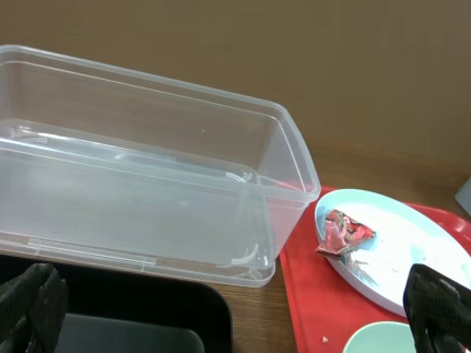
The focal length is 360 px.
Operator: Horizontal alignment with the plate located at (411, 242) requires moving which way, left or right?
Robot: My answer: right.
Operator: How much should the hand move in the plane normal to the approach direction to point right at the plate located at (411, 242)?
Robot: It's 21 centimeters to the right and 20 centimeters down.
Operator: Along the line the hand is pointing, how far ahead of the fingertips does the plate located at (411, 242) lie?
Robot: 26 centimeters in the pointing direction.
